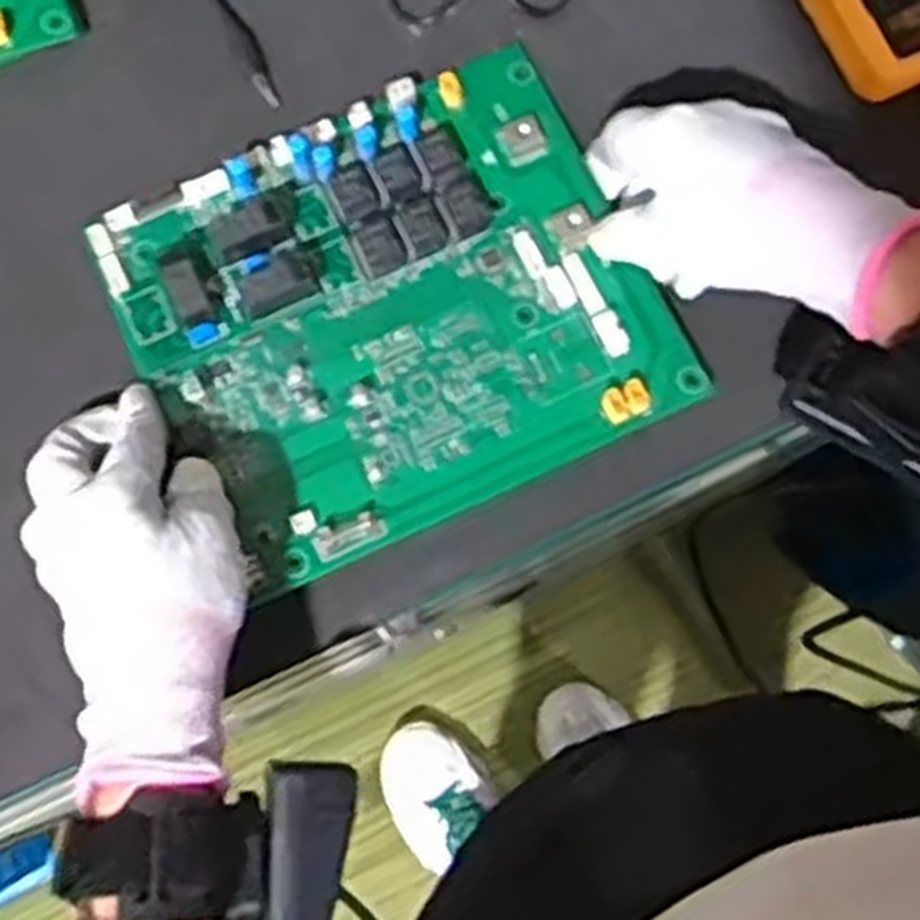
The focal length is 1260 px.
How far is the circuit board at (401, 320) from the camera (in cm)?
50.1
